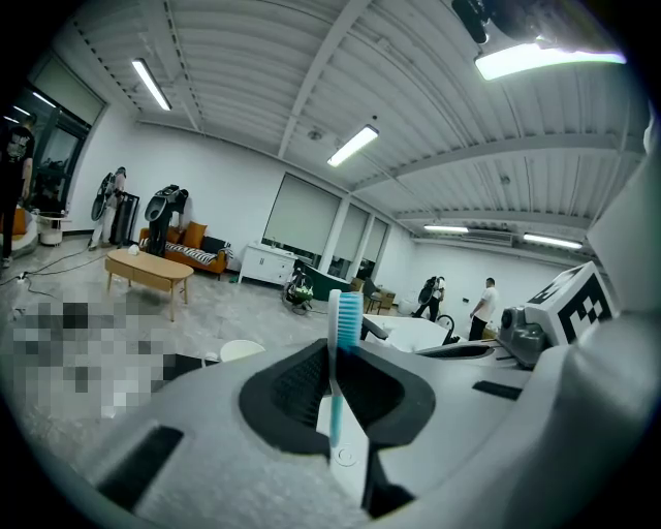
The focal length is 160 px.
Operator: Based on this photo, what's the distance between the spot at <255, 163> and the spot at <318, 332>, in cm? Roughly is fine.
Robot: 363
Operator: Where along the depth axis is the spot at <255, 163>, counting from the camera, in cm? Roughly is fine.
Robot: 292
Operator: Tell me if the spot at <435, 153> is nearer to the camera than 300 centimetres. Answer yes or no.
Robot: yes
